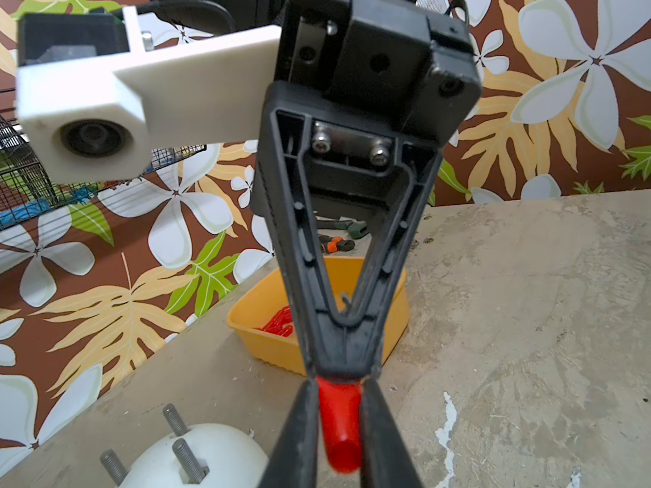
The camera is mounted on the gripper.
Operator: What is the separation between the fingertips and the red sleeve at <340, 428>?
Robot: 14 mm
